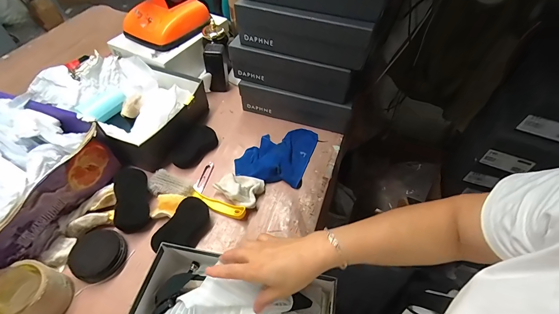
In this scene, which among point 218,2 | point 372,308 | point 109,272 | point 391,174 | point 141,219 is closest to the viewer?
point 372,308

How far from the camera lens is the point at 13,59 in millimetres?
1003

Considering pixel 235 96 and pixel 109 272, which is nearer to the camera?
pixel 109 272

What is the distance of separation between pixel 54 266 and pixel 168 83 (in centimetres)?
48.9

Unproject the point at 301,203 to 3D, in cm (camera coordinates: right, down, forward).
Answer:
(4.7, 10.1, 61.7)

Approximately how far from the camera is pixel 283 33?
60.5cm

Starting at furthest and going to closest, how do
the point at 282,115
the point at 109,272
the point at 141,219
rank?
the point at 282,115 > the point at 141,219 > the point at 109,272

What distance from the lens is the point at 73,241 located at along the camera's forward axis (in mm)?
550

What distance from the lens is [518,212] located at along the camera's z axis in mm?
253

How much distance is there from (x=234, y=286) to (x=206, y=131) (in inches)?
15.97

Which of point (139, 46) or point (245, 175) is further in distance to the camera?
point (139, 46)

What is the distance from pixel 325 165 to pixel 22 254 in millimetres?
611

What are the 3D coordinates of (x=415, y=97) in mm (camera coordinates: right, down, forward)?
(506, -221, 1049)

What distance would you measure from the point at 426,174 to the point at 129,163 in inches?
37.80

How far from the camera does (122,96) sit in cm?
70.7

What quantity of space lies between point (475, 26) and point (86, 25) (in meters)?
1.341

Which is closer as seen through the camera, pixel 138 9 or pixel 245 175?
pixel 245 175

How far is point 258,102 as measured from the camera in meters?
0.760

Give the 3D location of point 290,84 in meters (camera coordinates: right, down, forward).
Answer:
(0.026, -0.176, 0.689)

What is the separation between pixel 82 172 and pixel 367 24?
63.4cm

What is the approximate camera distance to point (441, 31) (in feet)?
2.817

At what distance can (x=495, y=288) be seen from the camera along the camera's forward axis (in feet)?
0.783

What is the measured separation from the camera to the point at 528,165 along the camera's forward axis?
0.679 metres
